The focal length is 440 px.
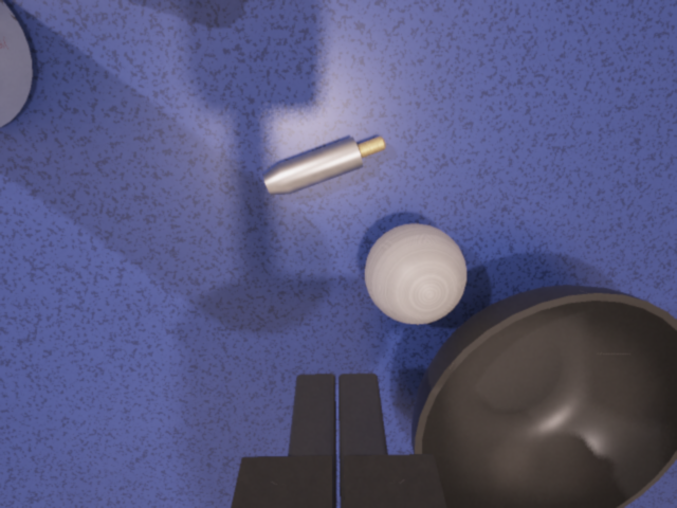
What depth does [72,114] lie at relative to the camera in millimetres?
161

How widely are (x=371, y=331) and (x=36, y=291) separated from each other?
14.4 cm

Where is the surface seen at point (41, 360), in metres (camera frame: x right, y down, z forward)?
(-0.129, 0.046, 0.193)

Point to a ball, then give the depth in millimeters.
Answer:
[416, 273], 157 millimeters

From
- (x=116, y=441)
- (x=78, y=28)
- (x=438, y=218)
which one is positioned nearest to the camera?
(x=78, y=28)

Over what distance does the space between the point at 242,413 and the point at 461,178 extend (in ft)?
0.49

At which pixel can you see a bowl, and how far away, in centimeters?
(552, 401), 22.8 centimeters

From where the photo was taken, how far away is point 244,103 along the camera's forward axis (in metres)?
0.17

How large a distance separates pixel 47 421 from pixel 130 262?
9.0 cm

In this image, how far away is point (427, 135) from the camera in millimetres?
178

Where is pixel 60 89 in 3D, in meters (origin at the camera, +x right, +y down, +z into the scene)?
(-0.099, -0.059, 0.158)

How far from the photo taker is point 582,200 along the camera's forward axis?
19.6 centimetres

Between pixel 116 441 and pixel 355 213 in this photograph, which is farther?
pixel 116 441

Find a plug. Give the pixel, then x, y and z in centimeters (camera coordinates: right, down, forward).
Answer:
(321, 165), at (-0.7, -3.3, 16.5)

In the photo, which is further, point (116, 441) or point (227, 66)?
point (116, 441)

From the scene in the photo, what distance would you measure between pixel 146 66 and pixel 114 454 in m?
0.18

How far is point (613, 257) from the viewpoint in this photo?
0.681 feet

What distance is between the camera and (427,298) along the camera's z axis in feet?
0.52

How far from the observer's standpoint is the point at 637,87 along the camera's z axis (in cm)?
18.1

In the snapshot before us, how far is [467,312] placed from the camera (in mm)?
209
